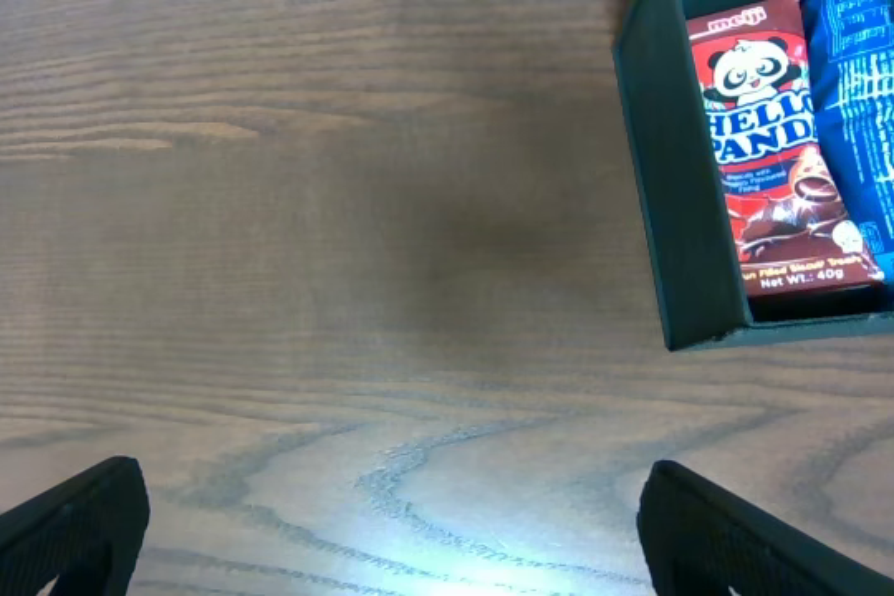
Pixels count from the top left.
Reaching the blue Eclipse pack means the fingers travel 19.9 centimetres right, 7.6 centimetres up and 18.6 centimetres forward.
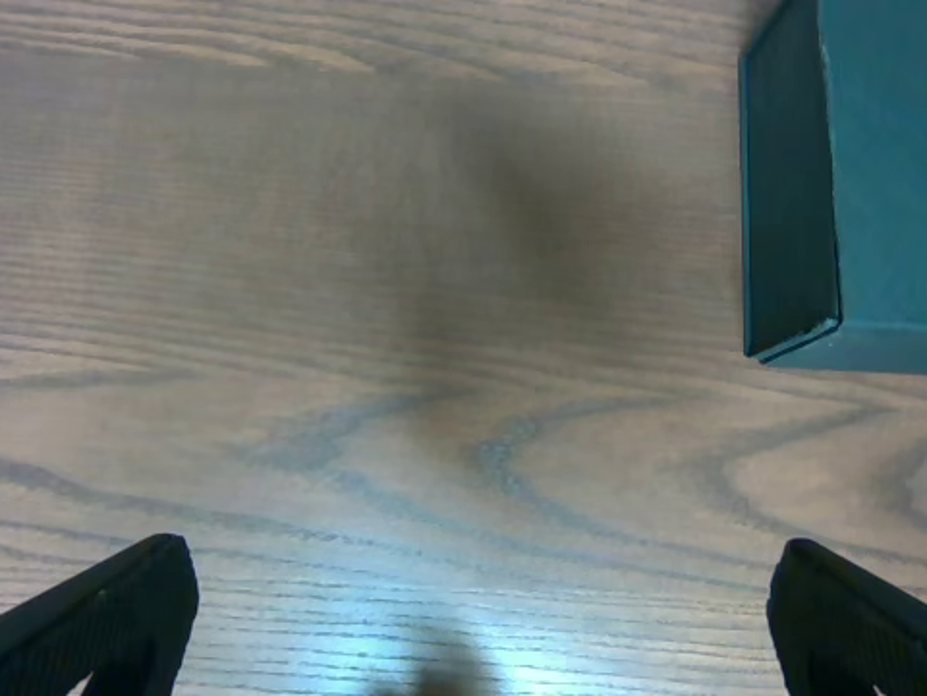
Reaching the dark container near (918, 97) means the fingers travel 19.2 centimetres right, 5.1 centimetres up and 22.1 centimetres forward.
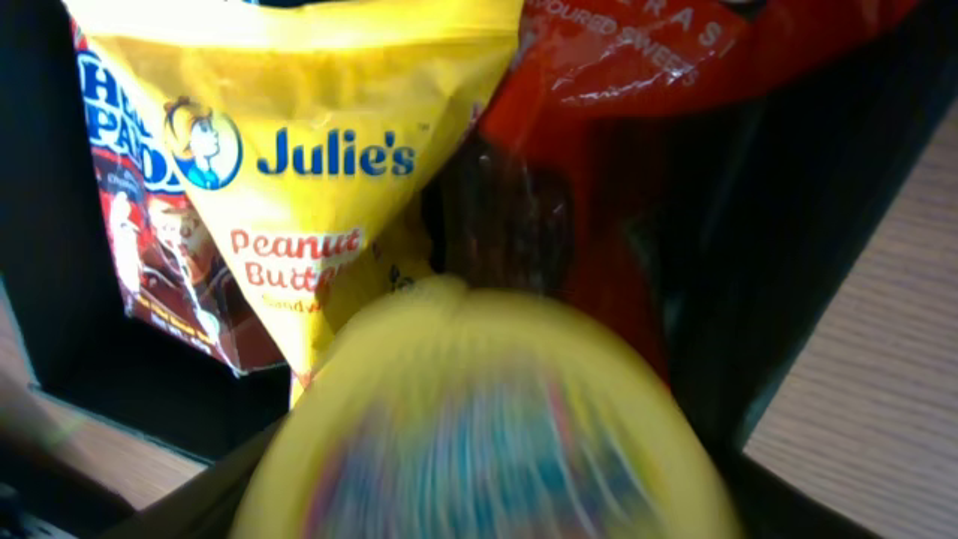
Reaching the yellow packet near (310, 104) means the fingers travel 2.4 centimetres left, 6.3 centimetres up and 0.4 centimetres forward.
